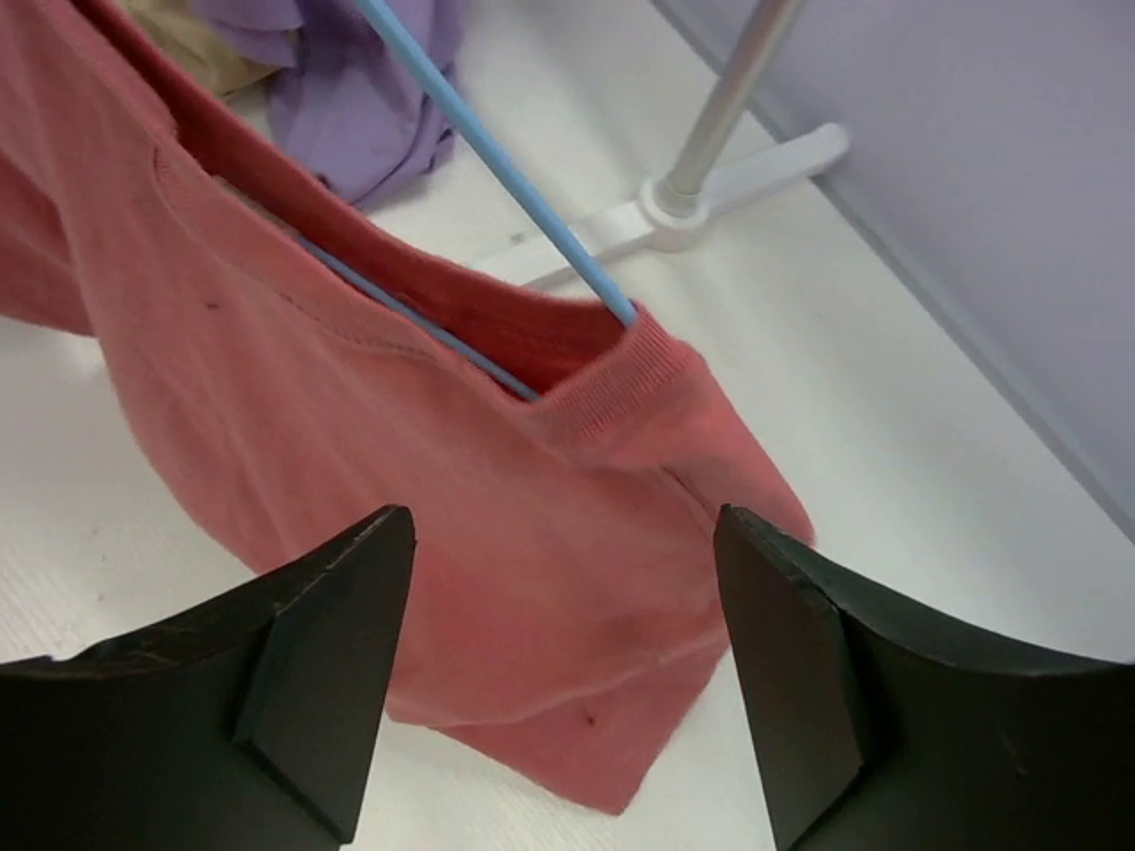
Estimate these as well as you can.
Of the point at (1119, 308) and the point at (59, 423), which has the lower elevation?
It's the point at (59, 423).

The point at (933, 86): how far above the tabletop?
It's 10.3 centimetres up.

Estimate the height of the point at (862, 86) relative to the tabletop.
Its height is 6.4 centimetres.

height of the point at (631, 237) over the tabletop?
It's 1.9 centimetres up.

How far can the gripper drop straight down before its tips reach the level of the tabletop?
The drop is 28.1 centimetres.

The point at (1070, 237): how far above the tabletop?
It's 10.2 centimetres up.

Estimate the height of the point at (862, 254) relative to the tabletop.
It's 0.0 centimetres up.

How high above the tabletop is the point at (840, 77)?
Its height is 5.5 centimetres.

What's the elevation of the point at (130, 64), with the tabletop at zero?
It's 27.6 centimetres up.

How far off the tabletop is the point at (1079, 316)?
It's 6.9 centimetres up.

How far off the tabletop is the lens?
The camera is at 42.4 centimetres.

